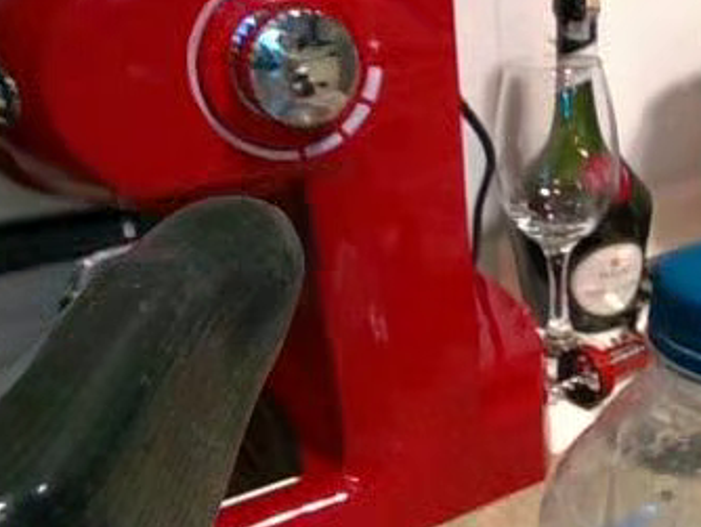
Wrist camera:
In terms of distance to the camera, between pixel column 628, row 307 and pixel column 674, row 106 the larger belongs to pixel column 674, row 106.
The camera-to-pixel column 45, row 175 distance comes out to 33.5 cm.
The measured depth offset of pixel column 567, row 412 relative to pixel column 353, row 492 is 9.7 cm.
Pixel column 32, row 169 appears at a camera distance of 33.6 cm.
